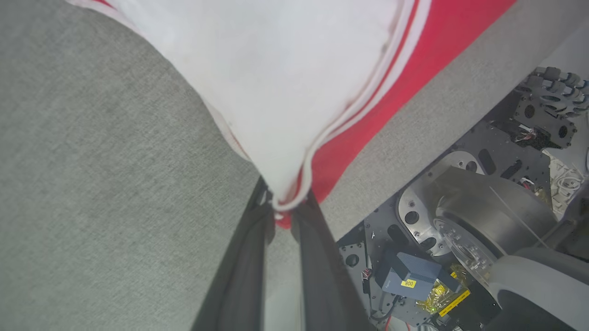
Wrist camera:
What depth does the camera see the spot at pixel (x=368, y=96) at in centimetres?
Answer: ~13.2 centimetres
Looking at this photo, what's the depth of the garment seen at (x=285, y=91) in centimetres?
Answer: ~12.3 centimetres
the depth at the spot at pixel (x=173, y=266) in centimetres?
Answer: ~14.7 centimetres
